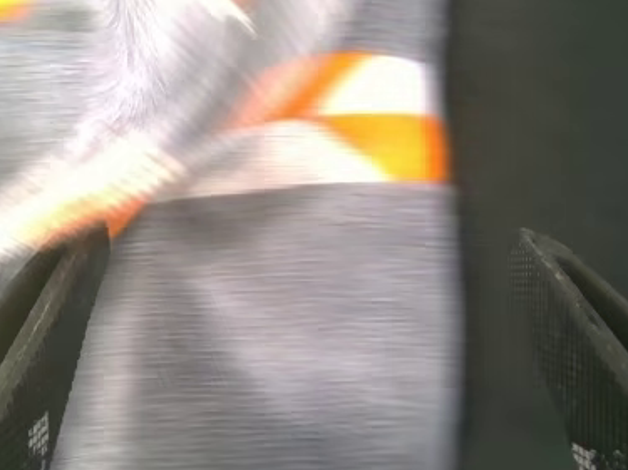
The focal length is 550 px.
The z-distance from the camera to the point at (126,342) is 5.3 in.
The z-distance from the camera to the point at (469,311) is 7.0 in.
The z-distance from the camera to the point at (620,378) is 3.5 in.
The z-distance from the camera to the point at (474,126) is 7.0 in.
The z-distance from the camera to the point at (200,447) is 5.1 in.
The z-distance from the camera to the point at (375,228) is 5.7 in.
